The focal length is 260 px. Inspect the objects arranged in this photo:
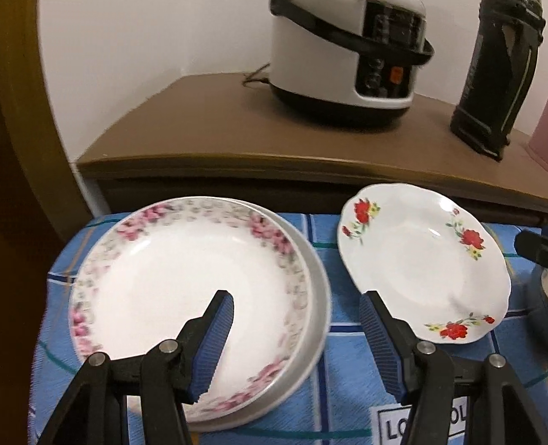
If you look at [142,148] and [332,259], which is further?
[142,148]

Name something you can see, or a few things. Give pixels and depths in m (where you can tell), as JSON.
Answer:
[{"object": "blue checked cloth", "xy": [335, 410], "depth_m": 0.127}, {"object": "plain white plate", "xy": [314, 317]}, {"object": "pink-flowered plate", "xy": [174, 288], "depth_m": 0.183}, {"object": "red-flowered plate", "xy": [419, 263], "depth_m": 0.205}]

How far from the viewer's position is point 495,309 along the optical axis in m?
0.14

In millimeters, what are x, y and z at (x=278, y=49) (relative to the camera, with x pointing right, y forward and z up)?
(1, 268, 212)

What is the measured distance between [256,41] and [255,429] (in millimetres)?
616

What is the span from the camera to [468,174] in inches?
9.60

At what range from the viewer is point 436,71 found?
455 millimetres

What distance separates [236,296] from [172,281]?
0.171ft

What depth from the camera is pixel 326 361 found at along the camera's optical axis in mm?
151

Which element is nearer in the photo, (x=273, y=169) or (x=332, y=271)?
(x=332, y=271)

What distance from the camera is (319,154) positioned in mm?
245

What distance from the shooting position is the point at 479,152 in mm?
294

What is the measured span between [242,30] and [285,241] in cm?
50.4

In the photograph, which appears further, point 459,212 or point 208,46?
point 208,46

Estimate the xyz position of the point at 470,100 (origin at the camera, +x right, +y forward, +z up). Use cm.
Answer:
(29.9, 28.3, 19.4)

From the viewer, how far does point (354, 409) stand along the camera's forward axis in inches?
4.95

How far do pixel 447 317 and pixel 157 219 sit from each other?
0.25 meters

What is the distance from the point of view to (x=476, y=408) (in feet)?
0.14
